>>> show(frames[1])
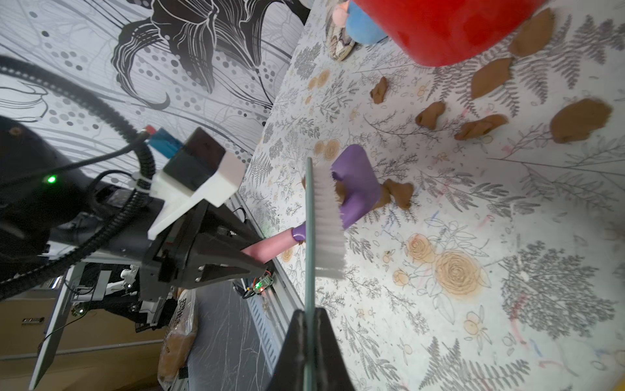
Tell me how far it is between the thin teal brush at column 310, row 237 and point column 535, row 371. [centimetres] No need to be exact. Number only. 20
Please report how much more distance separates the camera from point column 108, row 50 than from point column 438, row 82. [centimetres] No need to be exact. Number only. 23
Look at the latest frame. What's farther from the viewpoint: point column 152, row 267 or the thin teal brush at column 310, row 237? point column 152, row 267
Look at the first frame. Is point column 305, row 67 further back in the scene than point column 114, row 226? yes
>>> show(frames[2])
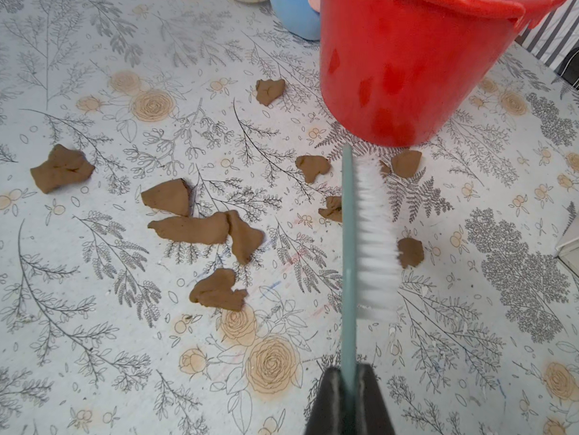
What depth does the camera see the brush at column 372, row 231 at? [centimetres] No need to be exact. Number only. 11
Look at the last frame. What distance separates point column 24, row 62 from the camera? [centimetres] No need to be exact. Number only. 37
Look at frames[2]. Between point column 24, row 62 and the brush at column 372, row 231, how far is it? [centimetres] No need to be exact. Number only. 41
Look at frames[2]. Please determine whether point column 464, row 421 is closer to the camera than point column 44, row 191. yes
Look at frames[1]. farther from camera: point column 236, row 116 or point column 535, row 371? point column 236, row 116
